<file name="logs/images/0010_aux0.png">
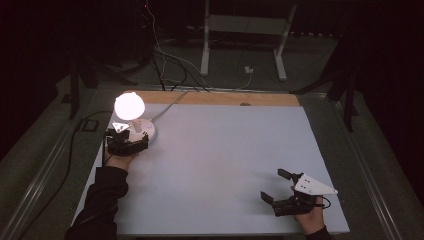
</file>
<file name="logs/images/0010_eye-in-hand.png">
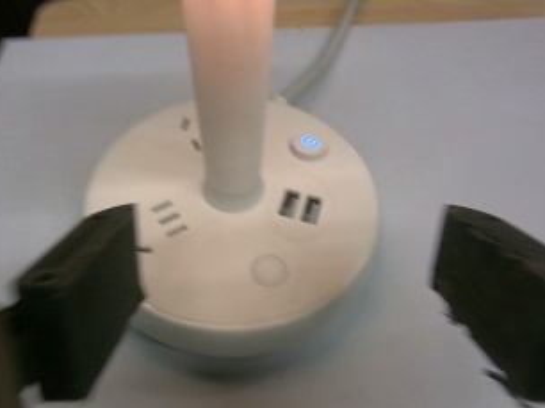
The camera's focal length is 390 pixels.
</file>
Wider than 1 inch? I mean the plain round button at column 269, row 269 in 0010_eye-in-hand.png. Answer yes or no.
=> No.
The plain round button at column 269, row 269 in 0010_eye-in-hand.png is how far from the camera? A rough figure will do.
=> Approx. 5 inches.
